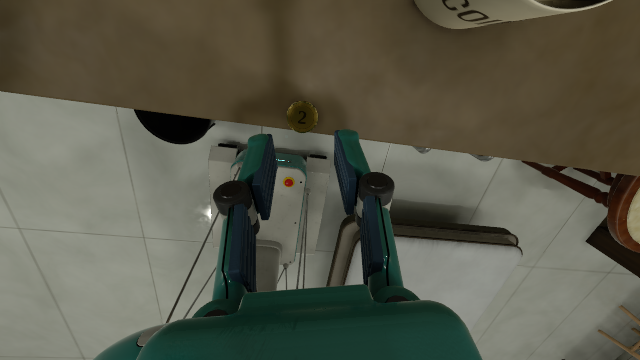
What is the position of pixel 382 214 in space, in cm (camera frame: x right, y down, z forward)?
(2.3, 1.3, 9.1)

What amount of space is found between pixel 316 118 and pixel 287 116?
0.073 ft

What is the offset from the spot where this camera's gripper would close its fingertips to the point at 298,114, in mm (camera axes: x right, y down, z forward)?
(-8, -41, 51)

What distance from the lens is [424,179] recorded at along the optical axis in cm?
126.4

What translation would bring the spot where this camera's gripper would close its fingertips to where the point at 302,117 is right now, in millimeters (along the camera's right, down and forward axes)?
(-5, -39, 52)

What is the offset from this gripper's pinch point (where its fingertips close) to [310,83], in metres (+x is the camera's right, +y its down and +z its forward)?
(0.001, -0.062, 0.043)

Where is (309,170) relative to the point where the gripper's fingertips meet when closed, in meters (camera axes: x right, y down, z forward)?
(-0.036, -0.031, 0.901)

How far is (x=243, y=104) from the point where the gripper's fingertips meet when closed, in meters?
0.083

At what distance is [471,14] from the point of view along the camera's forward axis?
0.128 metres

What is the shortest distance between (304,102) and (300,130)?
22 mm

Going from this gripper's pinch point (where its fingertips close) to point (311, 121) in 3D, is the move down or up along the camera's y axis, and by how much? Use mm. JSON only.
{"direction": "up", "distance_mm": 36}

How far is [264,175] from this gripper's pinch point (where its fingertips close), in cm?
2.9

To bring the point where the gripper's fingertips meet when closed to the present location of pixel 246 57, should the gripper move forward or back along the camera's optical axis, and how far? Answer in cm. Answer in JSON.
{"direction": "forward", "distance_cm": 3.3}

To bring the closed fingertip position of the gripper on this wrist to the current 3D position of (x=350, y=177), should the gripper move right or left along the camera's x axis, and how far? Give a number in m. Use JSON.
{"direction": "right", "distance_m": 0.022}

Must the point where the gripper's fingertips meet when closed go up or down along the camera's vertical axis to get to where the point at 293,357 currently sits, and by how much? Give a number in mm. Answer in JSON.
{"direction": "down", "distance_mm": 43}

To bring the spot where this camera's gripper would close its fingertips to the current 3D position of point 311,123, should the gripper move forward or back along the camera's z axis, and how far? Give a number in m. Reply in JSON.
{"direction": "forward", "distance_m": 0.054}

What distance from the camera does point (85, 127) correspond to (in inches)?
41.26

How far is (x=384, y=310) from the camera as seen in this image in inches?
2.11

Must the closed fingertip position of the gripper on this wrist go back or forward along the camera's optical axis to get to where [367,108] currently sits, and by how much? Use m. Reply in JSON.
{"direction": "forward", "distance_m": 0.054}

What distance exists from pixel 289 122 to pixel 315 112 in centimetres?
2.1
